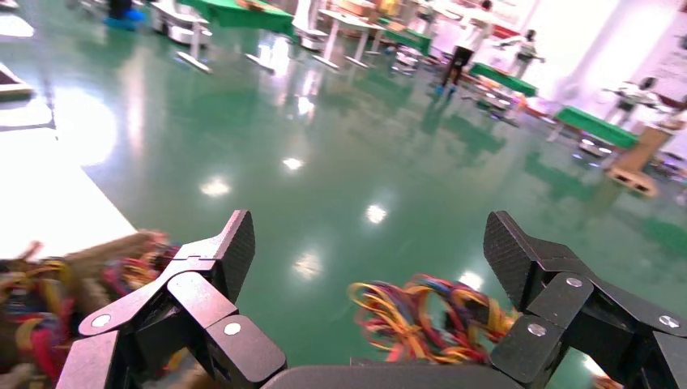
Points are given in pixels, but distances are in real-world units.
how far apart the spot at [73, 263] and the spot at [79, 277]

1.8 cm.

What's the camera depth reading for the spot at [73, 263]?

37.4 cm.

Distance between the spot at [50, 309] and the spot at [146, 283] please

8.8 cm.

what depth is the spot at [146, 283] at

36.4 cm.

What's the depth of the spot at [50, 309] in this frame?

34.4 cm.

